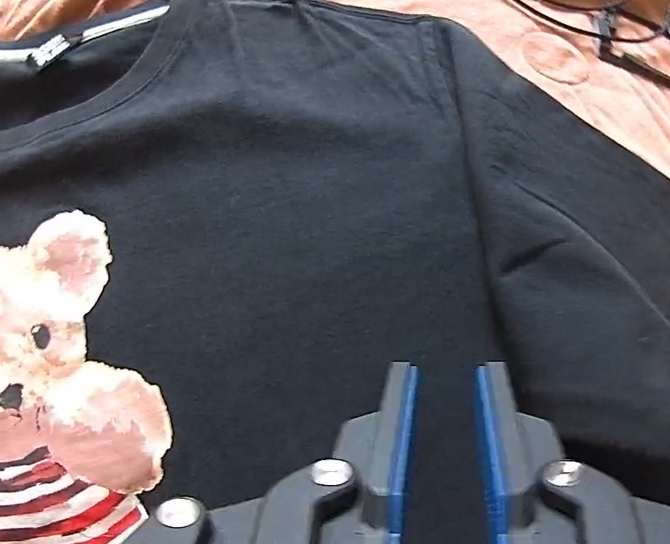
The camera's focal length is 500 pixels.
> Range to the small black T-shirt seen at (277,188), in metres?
0.226 metres.
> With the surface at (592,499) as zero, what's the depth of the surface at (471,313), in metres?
0.139 metres.
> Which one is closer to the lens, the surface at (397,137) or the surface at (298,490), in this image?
The surface at (298,490).
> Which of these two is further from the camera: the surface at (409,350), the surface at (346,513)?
The surface at (409,350).
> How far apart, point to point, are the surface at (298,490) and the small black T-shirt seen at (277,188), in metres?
0.168 metres.
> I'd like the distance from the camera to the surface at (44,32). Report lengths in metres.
0.255 metres.
